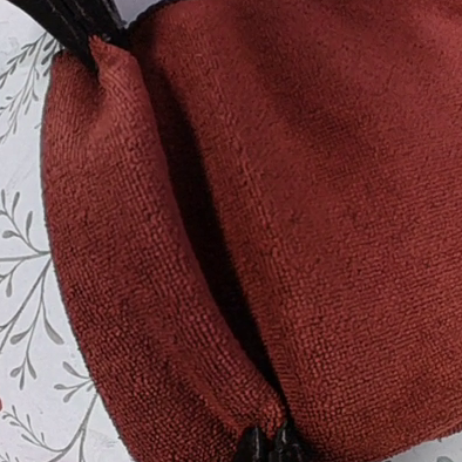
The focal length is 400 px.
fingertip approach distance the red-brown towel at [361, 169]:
3.3 cm
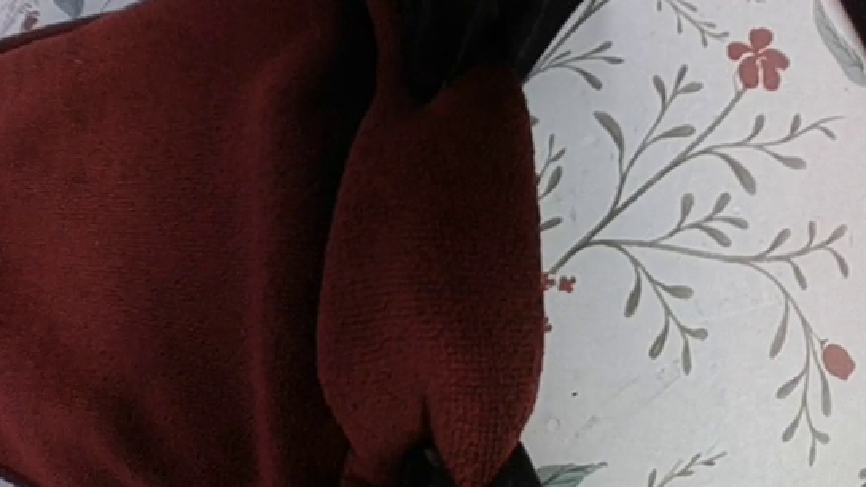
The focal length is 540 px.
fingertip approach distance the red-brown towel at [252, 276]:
3.0 cm
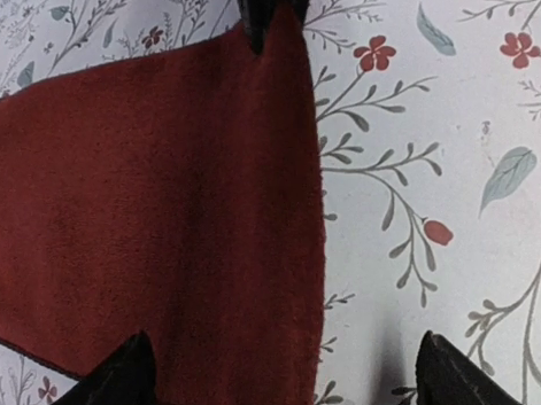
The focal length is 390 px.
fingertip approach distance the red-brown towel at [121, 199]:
6.9 cm
